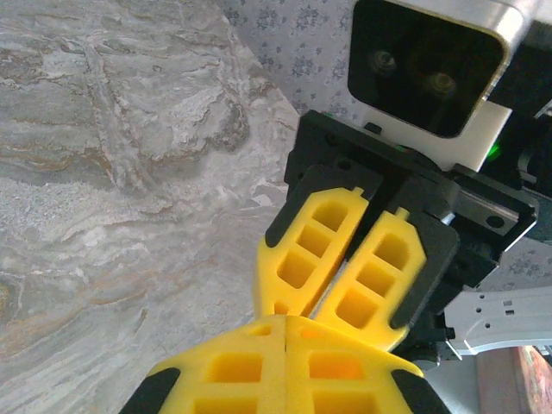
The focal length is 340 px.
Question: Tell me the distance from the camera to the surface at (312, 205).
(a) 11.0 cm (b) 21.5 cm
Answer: a

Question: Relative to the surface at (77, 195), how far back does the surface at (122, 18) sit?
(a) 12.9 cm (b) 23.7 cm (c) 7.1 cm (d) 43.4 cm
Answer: a

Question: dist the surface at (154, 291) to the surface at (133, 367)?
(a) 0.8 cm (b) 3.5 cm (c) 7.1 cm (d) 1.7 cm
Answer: c

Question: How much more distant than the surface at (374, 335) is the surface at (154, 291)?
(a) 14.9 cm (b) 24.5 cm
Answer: b

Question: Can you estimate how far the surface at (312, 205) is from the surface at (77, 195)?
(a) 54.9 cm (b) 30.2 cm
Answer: b

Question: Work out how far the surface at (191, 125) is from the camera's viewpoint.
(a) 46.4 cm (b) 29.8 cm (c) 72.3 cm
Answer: a

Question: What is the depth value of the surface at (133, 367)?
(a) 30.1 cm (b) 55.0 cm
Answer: a

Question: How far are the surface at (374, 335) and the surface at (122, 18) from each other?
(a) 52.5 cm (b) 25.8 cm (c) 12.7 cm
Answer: a

